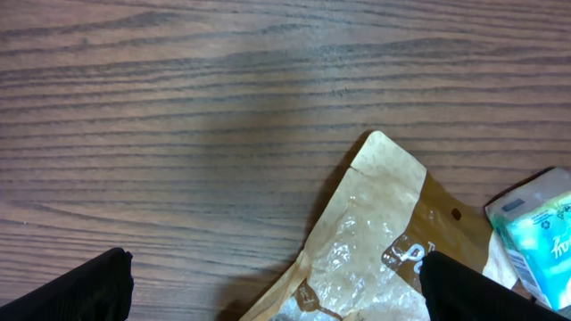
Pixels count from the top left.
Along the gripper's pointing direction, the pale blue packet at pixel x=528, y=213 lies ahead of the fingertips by 6.6 cm.
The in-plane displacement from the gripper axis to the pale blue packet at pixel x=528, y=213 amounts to 14.1 cm right and 2.6 cm down.
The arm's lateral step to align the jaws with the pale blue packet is 14.1 cm right.
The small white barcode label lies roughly 17.3 cm from the fingertips.
